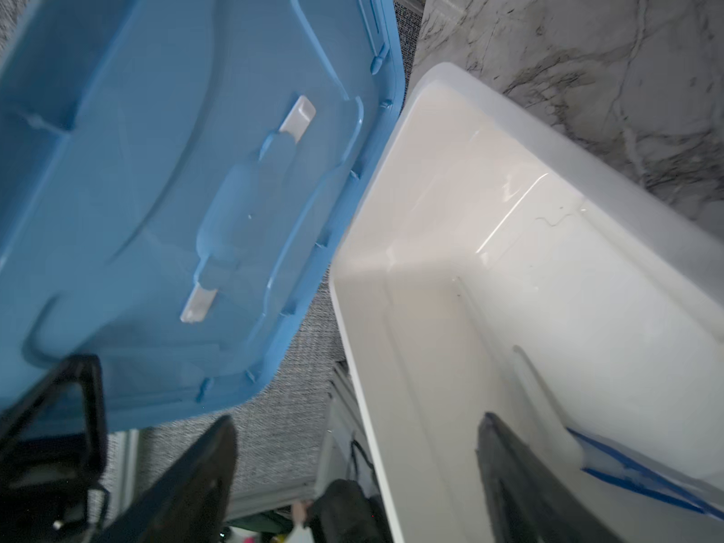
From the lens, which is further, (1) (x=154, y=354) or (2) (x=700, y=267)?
(1) (x=154, y=354)

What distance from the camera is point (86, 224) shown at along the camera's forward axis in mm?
139

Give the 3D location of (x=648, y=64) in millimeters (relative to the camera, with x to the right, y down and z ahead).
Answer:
(238, -162, 256)

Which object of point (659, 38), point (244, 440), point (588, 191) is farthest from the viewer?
point (244, 440)

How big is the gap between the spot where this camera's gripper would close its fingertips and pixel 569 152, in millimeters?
144

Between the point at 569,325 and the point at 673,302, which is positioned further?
the point at 569,325

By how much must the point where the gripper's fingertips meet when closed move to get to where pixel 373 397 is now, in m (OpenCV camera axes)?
(0.014, 0.057, 0.177)

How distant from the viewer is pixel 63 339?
15.9 cm

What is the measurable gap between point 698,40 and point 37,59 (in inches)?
15.75

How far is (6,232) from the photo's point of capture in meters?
0.117

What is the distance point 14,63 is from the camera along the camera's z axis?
97mm

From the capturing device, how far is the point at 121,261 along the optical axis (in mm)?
161

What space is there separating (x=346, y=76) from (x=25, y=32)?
0.552 ft

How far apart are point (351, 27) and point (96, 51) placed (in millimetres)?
148

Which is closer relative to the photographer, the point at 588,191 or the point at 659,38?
the point at 588,191

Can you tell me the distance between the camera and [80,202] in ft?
0.434

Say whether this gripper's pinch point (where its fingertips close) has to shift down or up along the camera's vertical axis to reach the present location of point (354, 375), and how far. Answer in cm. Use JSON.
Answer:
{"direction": "down", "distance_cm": 4.3}

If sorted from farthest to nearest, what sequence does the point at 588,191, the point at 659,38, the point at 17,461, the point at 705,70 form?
1. the point at 659,38
2. the point at 705,70
3. the point at 17,461
4. the point at 588,191

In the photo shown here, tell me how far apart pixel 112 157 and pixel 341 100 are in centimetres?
15.2

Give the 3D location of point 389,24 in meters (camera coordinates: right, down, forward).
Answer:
(0.019, -0.167, 0.213)

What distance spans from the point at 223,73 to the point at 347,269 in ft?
0.753

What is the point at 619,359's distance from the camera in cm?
25.9

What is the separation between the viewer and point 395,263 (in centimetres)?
37.6

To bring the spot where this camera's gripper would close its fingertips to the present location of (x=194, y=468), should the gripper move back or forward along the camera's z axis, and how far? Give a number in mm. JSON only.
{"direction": "back", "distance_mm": 24}

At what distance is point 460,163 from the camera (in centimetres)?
30.1

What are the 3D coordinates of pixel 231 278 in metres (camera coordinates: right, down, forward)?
(-0.101, 0.005, 0.230)

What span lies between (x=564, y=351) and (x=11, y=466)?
406mm
